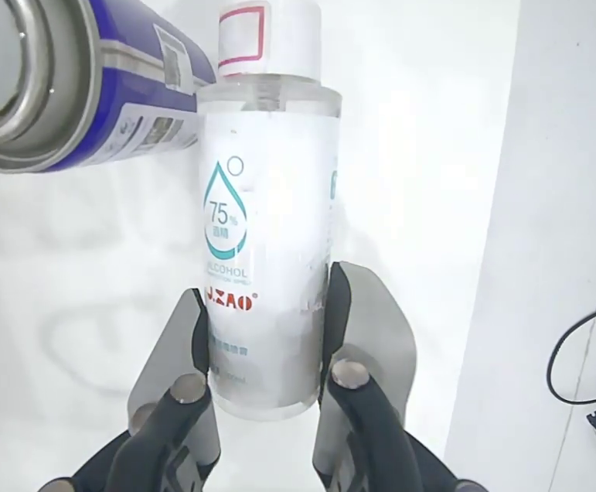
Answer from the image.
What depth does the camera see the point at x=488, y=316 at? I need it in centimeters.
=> 80.8 cm
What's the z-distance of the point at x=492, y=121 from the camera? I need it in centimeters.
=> 15.7 cm
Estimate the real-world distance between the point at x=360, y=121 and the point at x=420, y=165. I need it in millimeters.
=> 31 mm
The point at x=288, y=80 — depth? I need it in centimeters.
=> 8.7 cm
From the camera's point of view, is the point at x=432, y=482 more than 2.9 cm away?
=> yes
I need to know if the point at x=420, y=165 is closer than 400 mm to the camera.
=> yes
